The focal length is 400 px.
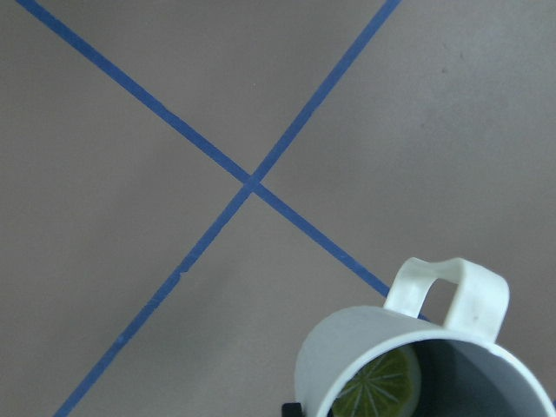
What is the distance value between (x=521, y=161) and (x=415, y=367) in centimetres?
26.9

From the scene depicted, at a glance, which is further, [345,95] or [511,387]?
[345,95]

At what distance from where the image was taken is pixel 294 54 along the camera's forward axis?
1.139 feet

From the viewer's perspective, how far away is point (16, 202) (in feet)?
1.12

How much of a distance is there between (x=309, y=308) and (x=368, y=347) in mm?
224

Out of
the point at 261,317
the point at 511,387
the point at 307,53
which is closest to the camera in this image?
the point at 511,387

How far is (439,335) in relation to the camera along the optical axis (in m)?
0.16

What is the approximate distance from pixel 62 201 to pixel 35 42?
13.2 centimetres

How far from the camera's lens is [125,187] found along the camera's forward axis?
348 millimetres

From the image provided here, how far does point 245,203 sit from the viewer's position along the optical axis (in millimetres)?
360

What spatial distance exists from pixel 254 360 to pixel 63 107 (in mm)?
279

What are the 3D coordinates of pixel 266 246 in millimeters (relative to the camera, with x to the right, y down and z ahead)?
(-11, 32, 366)

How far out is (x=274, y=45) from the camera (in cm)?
34.5

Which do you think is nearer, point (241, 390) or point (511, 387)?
point (511, 387)

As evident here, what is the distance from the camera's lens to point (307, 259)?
37.2 cm

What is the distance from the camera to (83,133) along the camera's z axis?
1.113ft

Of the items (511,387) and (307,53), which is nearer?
(511,387)

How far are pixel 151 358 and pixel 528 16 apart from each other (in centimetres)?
46.1

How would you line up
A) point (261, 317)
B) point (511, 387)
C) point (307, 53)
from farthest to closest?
1. point (261, 317)
2. point (307, 53)
3. point (511, 387)

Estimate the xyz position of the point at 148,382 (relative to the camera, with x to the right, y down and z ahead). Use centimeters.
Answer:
(-12.0, 15.9, 37.3)

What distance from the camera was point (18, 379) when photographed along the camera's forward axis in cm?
36.1

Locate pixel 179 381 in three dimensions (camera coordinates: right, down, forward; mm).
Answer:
(-92, 159, 375)

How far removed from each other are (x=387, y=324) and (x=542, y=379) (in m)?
0.34
